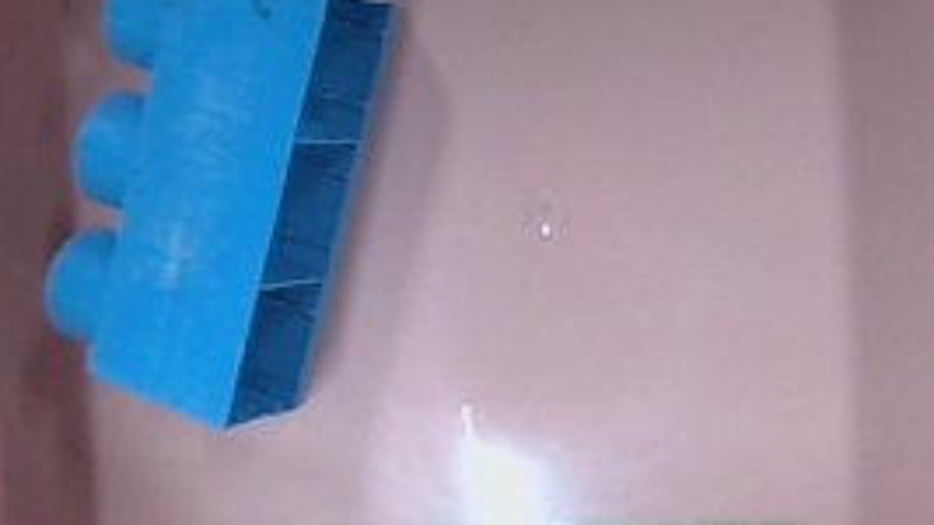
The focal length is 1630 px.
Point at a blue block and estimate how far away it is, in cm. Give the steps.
Location: (225, 169)
Edges: (76, 155), (341, 220)
Apparent size = sqrt((341 - 76)^2 + (220 - 155)^2) = 273 px
True size: about 6.1 cm
Depth = focal length * true size / apparent size = 1630 * 6.1 / 273 = 36.4 cm
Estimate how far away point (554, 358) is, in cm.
34.1
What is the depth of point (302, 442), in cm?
36.8
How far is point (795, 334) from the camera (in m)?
0.319
